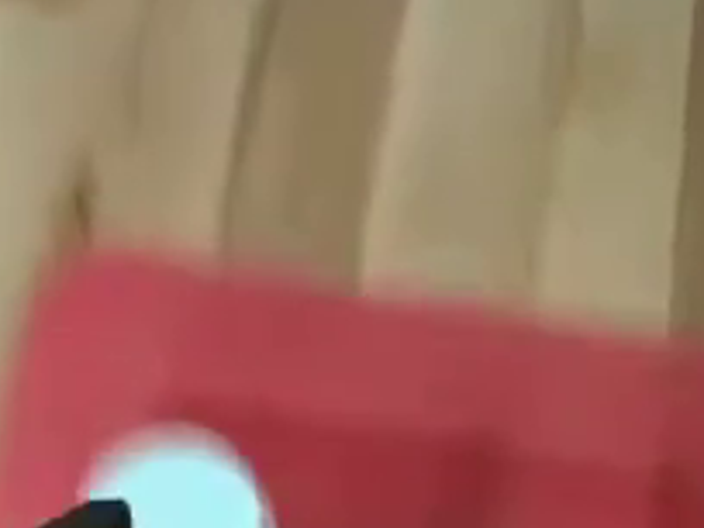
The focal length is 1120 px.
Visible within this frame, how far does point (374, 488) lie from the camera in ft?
0.955

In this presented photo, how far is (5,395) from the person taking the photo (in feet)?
0.981

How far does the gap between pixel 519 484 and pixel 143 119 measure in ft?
0.501

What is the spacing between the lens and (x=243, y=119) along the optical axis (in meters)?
0.337

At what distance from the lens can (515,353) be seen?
9.74 inches

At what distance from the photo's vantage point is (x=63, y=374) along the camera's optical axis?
246 millimetres

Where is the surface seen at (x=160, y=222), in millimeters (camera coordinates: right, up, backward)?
(-54, 11, -322)

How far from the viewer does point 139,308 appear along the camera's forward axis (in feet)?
0.824

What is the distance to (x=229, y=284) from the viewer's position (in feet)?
0.815

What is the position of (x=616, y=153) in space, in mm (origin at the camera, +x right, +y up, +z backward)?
(79, 32, -336)

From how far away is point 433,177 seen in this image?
0.331 m

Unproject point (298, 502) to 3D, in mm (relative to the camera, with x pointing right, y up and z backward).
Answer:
(-14, -63, -289)

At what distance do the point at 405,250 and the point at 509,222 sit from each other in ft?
0.103

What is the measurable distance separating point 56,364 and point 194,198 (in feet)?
0.304

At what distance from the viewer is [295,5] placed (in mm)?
355
